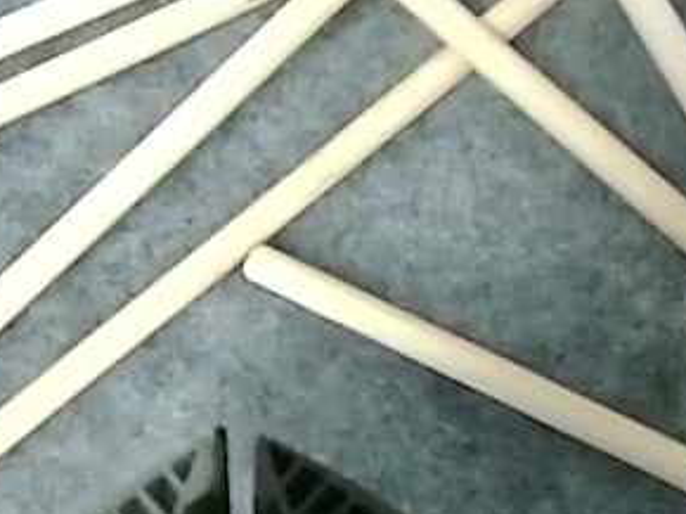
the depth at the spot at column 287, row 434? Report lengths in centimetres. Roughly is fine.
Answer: 16 centimetres
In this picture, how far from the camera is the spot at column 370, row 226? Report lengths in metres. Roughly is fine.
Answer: 0.16 metres
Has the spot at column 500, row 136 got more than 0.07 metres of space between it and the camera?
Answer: yes
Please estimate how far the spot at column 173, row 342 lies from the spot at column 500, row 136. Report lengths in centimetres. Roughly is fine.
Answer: 6 centimetres
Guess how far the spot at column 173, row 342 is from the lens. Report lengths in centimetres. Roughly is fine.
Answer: 16 centimetres
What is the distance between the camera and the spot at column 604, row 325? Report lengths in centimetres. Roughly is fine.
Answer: 16 centimetres
